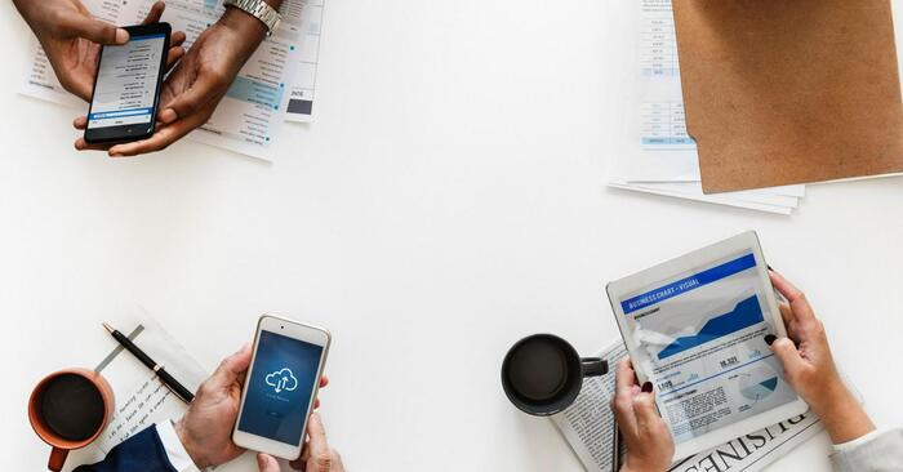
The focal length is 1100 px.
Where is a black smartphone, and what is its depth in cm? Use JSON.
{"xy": [128, 87], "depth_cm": 116.9}
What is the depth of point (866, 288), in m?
1.177
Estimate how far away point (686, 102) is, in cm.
119.4
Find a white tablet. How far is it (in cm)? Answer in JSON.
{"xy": [707, 342], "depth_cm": 114.3}
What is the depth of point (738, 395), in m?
1.151
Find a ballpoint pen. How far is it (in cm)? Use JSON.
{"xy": [151, 365], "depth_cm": 118.7}
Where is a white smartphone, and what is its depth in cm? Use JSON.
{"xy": [280, 386], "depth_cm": 116.1}
